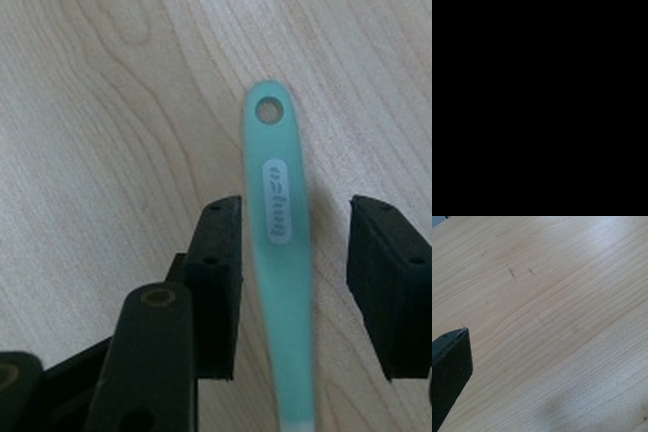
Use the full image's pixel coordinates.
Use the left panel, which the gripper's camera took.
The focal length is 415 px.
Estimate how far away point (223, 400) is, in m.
0.13
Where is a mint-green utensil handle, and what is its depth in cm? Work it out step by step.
Location: (278, 166)
Endpoints: (255, 260), (309, 254)
Size in pixels = √((309 - 255)² + (260 - 254)²) = 54 px
Real size ≈ 1.7 cm
Distance from the camera = focal length · real size / size in pixels = 415 · 1.7 / 54 = 13.1 cm
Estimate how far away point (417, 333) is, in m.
0.07
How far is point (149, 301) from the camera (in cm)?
6.7
